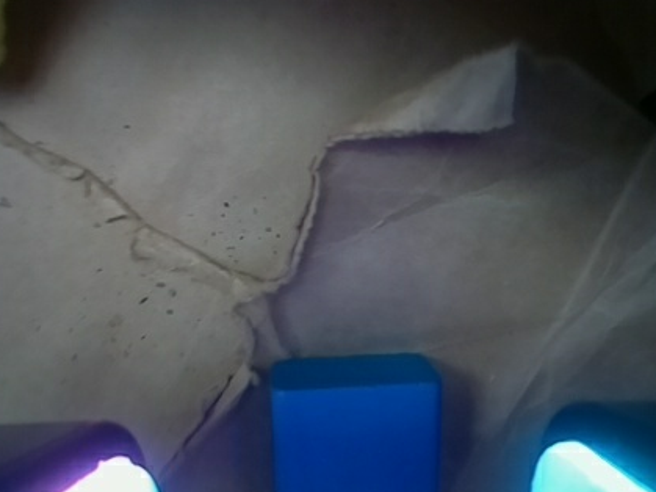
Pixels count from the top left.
(1) So how far away from us is the spot at (432, 414) in this picture?
(A) 19.2 cm
(B) 9.0 cm
(C) 40.8 cm
(D) 4.2 cm
Solution: (B)
(2) So how far away from us is the spot at (121, 259) in this picture?
(A) 10.4 cm
(B) 2.3 cm
(C) 4.9 cm
(D) 21.9 cm
Solution: (A)
(3) So how far away from us is the spot at (641, 204) in this picture?
(A) 18.1 cm
(B) 31.3 cm
(C) 10.5 cm
Solution: (C)
